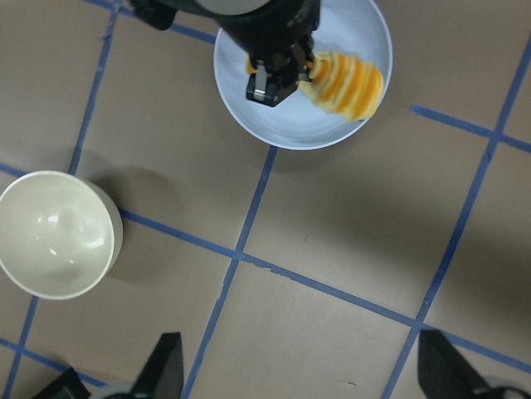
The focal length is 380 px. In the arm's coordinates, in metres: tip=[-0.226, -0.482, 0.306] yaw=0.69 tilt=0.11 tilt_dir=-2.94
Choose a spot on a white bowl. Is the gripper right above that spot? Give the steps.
White bowl: at (60, 224)
Spot straight below the gripper: (304, 230)
Offset right in the picture ≈ -0.314 m
Offset up in the picture ≈ 0.011 m
Picture right, in the arm's axes = (cos(yaw), sin(yaw)) = (cos(0.69), sin(0.69)) = (0.771, 0.637)
Picture up, in the arm's axes = (-sin(yaw), cos(yaw)) = (-0.637, 0.771)
Move = offset right × picture right + offset up × picture up = -0.314 × (0.771, 0.637) + 0.011 × (-0.637, 0.771) = (-0.249, -0.192) m
Goal = tip + move = (-0.226, -0.482) + (-0.249, -0.192) = (-0.475, -0.674) m
Length of the move = √((-0.249)² + (-0.192)²) = 0.314 m
Lined up (within 0.02 m)? 0.314 ≥ 0.02, so no
